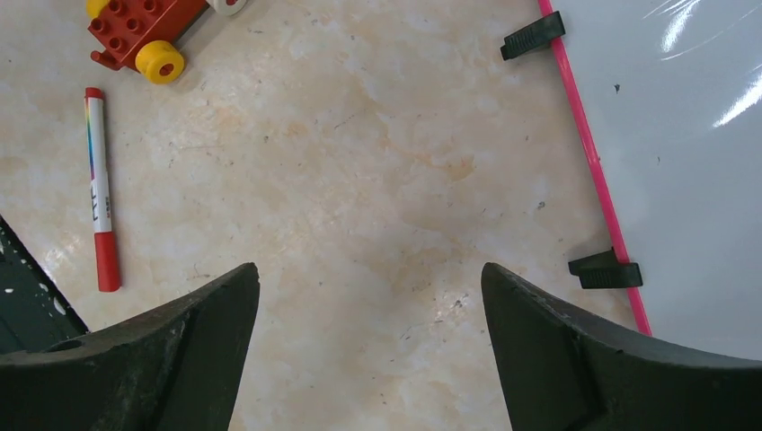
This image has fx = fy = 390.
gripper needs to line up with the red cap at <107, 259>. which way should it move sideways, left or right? left
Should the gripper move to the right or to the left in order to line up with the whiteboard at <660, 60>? right
